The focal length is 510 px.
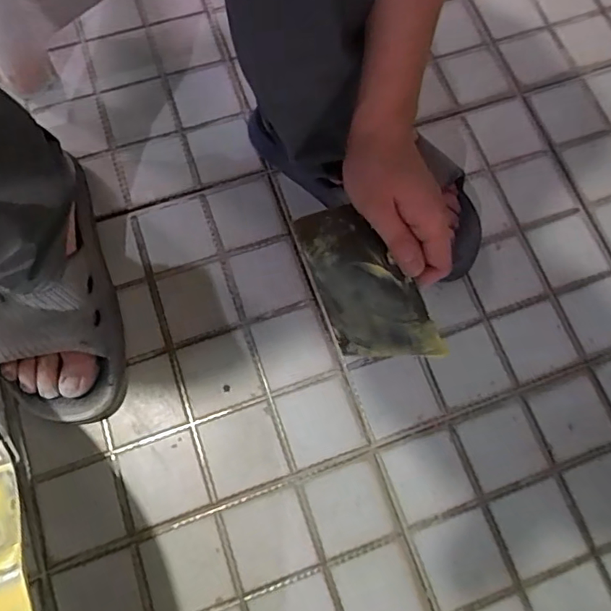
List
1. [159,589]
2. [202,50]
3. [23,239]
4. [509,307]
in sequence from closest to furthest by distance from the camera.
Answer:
1. [23,239]
2. [159,589]
3. [509,307]
4. [202,50]

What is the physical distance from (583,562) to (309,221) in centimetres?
40.0

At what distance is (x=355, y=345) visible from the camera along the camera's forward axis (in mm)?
374

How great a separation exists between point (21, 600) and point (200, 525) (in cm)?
18.1

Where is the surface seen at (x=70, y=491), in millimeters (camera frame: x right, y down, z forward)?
(-207, 164, 457)

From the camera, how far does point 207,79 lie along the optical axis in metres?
0.579

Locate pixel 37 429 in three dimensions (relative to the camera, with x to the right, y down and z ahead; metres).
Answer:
(-0.239, 0.111, 0.460)

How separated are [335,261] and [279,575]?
0.278 m

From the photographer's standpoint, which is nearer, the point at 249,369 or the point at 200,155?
the point at 249,369

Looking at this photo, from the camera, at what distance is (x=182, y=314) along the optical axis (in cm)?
50.1

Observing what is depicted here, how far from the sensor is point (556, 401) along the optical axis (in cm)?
50.4

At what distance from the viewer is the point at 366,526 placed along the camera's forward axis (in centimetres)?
46.3

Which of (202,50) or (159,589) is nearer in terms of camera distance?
(159,589)

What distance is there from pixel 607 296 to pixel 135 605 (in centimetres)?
56.1

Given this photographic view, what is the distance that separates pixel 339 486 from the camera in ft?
1.544

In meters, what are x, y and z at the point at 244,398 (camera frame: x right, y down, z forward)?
(-0.057, 0.087, 0.484)

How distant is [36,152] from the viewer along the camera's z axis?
0.366 meters

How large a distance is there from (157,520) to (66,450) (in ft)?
0.337

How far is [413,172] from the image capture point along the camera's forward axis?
368 mm

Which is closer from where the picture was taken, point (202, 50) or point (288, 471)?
point (288, 471)

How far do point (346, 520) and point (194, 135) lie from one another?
0.416 m

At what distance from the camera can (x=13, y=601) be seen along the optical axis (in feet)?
0.953

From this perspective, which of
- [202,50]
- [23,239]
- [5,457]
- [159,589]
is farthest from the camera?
[202,50]
